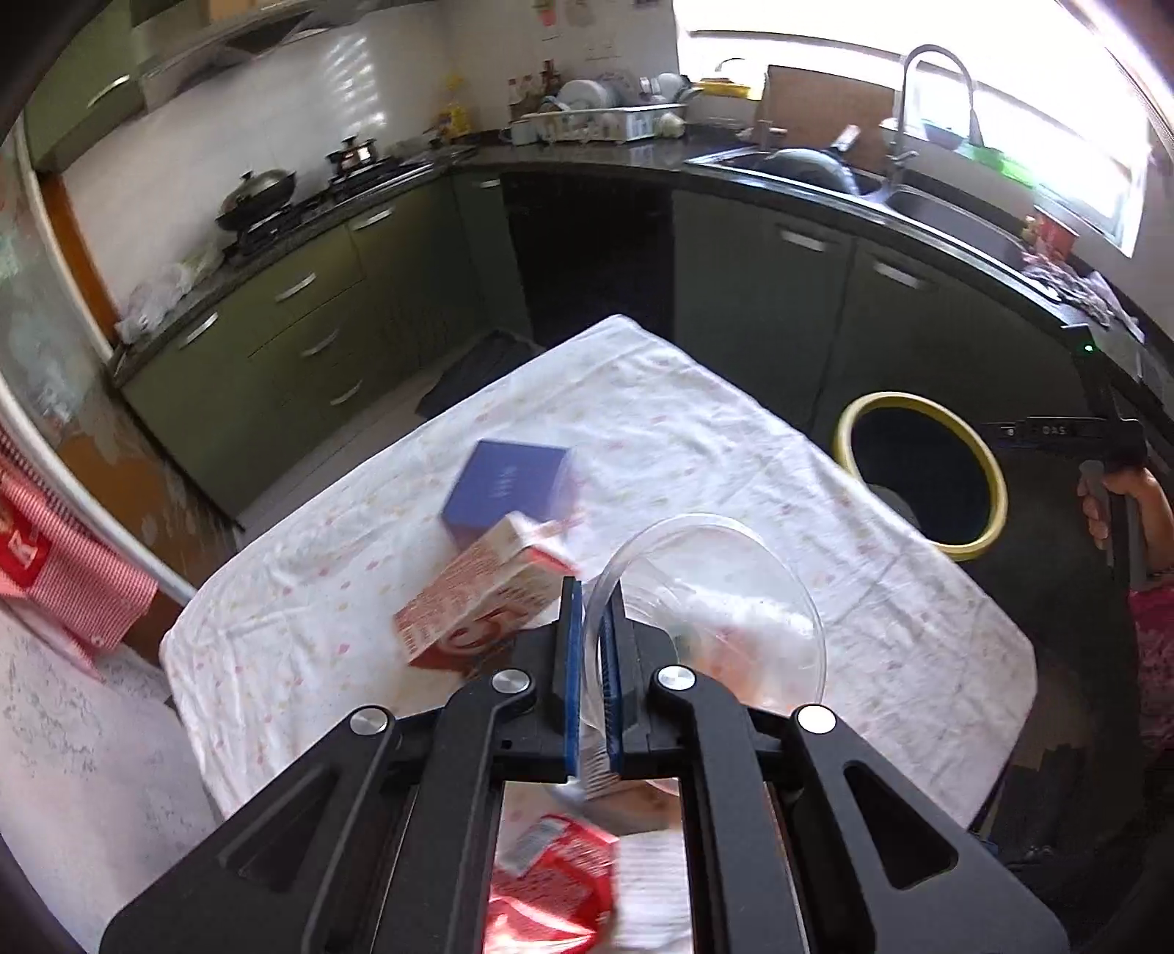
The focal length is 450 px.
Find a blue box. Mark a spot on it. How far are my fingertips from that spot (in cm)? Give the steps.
Where the fingertips would meet: pixel (581, 602), depth ~ 13.1 cm
Blue box: pixel (503, 478), depth ~ 32.0 cm
Ahead = object depth - fingertip depth = 32.0 - 13.1 = 18.9 cm
Right of the fingertips ~ -5.6 cm
Down from the fingertips ~ -3.9 cm
Straight-line distance = sqrt(ahead**2 + right**2 + down**2) = sqrt(18.9**2 + (-5.6)**2 + (-3.9)**2) = 20.1 cm
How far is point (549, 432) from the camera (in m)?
0.42
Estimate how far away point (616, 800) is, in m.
0.21
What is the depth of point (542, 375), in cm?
44.2
